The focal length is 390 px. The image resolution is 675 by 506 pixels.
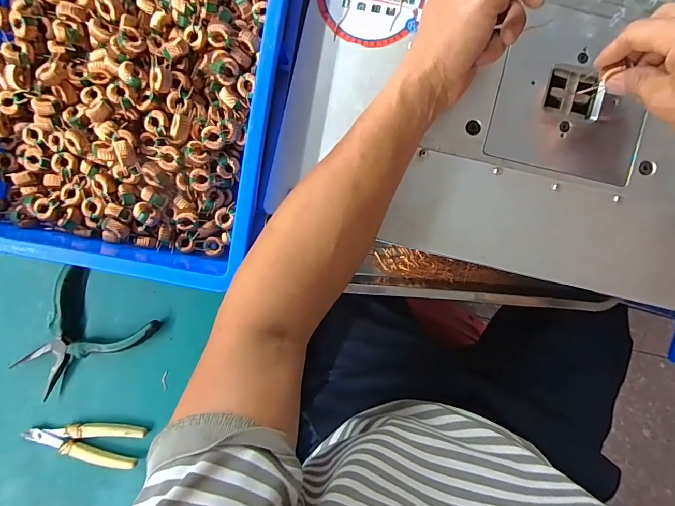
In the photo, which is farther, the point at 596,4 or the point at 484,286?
the point at 484,286

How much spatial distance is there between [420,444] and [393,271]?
220mm

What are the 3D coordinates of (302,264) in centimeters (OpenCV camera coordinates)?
(-2.7, 0.8, 30.1)

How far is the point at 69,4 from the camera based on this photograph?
0.349m

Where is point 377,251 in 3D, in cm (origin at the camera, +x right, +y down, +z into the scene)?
(5.3, -0.2, 52.2)

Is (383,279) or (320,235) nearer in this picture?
(320,235)

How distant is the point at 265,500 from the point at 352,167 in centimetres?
22.9

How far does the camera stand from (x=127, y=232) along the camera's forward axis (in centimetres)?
37.5

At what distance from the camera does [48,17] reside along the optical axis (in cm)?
35.2

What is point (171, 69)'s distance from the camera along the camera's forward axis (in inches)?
13.64

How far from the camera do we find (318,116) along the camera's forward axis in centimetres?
35.8

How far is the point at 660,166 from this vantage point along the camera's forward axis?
1.197 ft

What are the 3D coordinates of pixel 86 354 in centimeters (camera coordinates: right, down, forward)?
(-25.6, 10.4, 40.2)

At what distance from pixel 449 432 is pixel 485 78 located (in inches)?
13.43

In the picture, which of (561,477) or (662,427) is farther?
(662,427)

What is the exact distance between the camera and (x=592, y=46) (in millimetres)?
363

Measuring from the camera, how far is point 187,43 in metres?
0.346

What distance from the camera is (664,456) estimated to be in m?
1.098

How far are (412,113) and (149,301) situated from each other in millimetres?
319

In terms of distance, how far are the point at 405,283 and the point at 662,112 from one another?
31.2 cm

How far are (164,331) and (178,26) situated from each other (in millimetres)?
292

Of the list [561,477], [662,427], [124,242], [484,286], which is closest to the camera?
[561,477]

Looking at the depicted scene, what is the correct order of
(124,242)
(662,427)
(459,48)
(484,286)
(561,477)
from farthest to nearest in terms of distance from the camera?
(662,427) > (484,286) > (124,242) > (561,477) > (459,48)
